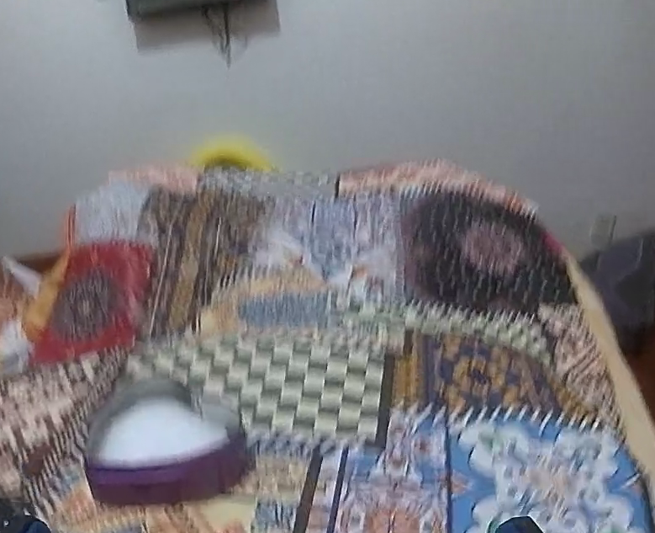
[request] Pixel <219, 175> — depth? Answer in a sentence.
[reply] Its depth is about 36 inches.
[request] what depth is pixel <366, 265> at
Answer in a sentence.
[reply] Pixel <366, 265> sits about 28 inches away.
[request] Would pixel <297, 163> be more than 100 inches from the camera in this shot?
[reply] no
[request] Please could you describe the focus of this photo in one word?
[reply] Blurry
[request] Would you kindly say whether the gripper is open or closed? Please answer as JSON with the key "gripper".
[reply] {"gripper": "open"}
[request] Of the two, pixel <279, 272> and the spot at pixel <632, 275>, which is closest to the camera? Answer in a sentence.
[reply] Pixel <279, 272> is nearer.
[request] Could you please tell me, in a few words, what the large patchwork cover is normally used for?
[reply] Covering a bed
